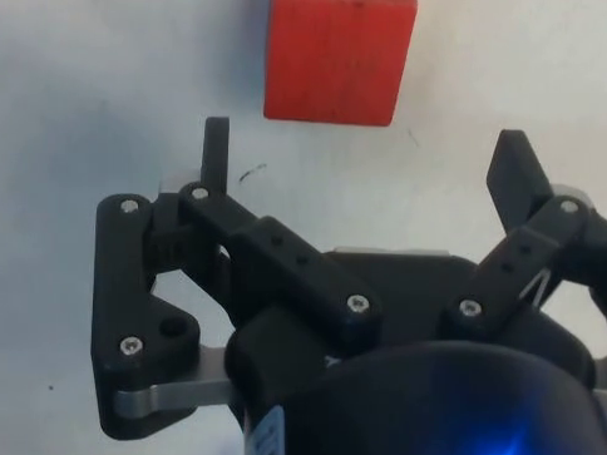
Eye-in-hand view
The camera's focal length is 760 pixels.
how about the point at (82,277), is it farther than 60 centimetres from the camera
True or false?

False

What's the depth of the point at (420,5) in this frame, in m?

0.316 metres

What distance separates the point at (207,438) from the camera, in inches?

20.2 inches

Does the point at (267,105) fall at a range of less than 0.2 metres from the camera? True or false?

False

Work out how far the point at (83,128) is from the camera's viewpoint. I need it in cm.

35.0 centimetres

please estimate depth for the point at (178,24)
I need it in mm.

318 millimetres

